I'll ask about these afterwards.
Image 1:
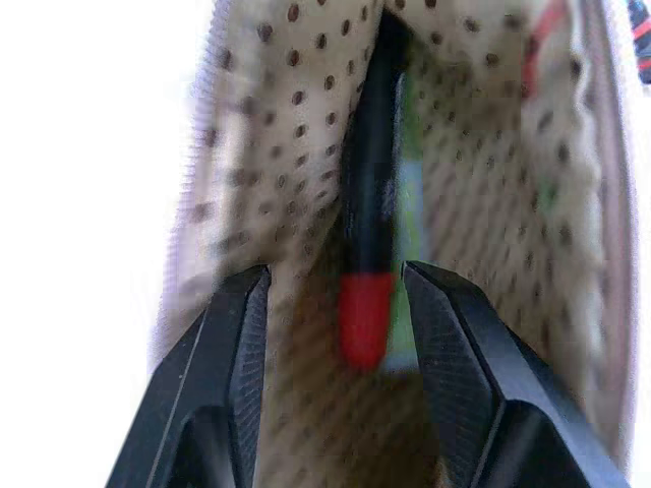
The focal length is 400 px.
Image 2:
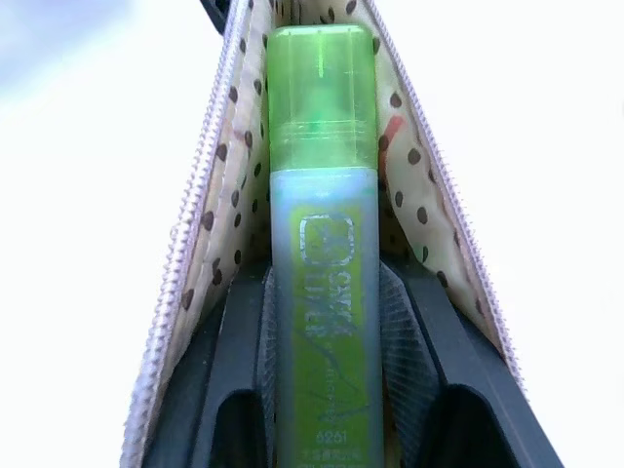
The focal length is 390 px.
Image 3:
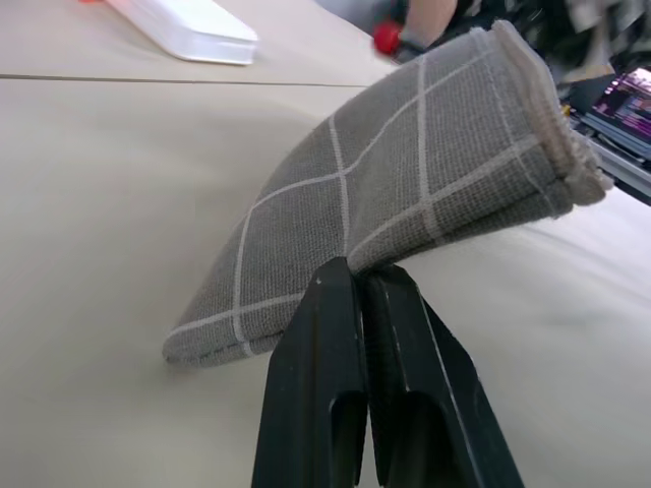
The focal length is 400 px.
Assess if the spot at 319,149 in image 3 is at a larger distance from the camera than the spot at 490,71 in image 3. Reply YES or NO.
YES
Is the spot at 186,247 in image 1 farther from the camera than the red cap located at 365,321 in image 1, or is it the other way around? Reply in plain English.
Between the spot at 186,247 in image 1 and the red cap located at 365,321 in image 1, the object deeper in the scene is the red cap located at 365,321 in image 1.
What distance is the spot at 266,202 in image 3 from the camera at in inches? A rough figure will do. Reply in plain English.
The photo places the spot at 266,202 in image 3 at a depth of 5 inches.
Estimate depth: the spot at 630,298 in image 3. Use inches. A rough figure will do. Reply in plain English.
The spot at 630,298 in image 3 is at a depth of 13 inches.
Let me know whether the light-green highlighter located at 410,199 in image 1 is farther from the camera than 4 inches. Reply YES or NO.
YES
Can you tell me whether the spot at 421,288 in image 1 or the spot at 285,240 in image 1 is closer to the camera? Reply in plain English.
Of the spot at 421,288 in image 1 and the spot at 285,240 in image 1, the shallower in depth is the spot at 421,288 in image 1.
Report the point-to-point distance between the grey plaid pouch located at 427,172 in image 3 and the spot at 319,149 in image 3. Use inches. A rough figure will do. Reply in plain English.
From the grey plaid pouch located at 427,172 in image 3 to the spot at 319,149 in image 3 it is 3 inches.
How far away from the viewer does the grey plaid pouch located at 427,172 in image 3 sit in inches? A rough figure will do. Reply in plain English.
The distance from the camera to the grey plaid pouch located at 427,172 in image 3 is 3 inches.
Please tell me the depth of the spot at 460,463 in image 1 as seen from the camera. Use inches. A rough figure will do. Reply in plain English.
The spot at 460,463 in image 1 has a depth from the camera of 3 inches.
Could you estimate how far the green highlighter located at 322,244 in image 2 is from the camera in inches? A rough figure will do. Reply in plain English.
Measured from the camera, the green highlighter located at 322,244 in image 2 is 3 inches away.
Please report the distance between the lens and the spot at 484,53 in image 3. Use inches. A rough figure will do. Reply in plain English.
Measured from the camera, the spot at 484,53 in image 3 is 4 inches away.
